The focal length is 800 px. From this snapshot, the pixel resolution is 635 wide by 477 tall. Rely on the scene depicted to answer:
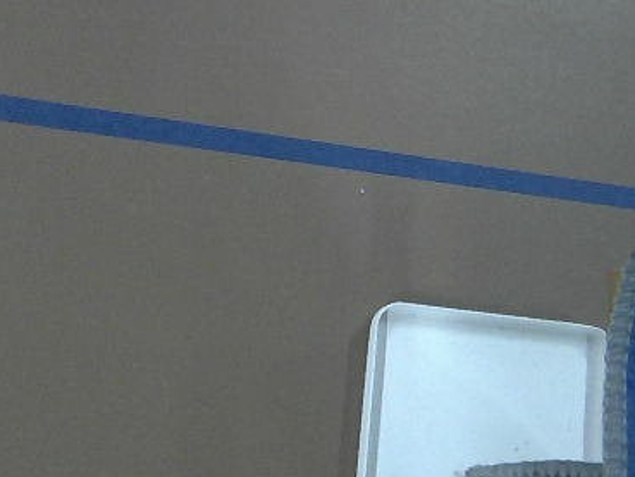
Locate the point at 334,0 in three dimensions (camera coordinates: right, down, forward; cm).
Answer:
(0.7, -10.2, 34.4)

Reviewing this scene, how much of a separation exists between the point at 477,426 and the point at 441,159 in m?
0.113

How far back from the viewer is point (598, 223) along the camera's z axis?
35.7cm

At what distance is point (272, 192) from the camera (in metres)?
0.325

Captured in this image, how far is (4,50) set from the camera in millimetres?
309

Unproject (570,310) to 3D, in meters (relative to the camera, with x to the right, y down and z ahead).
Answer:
(0.111, 0.032, 0.346)

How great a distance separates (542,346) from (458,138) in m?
0.097

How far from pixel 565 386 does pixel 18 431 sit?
217 mm

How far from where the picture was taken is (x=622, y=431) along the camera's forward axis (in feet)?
0.479

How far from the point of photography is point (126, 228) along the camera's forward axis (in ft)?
1.014

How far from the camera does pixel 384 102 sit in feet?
1.122

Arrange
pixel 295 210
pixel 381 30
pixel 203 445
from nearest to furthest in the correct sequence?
pixel 203 445 → pixel 295 210 → pixel 381 30

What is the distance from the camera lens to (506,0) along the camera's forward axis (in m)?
0.364

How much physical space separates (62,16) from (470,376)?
21.7cm

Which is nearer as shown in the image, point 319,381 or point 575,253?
point 319,381

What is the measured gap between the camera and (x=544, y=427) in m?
0.332

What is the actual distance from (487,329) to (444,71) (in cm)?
11.4

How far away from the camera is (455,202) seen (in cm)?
34.2

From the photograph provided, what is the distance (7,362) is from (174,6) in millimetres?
152

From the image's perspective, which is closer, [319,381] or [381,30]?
[319,381]

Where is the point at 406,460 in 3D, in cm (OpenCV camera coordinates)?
(3.6, 8.8, 31.7)

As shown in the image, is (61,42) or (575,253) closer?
(61,42)

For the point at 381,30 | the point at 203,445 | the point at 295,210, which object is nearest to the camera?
the point at 203,445
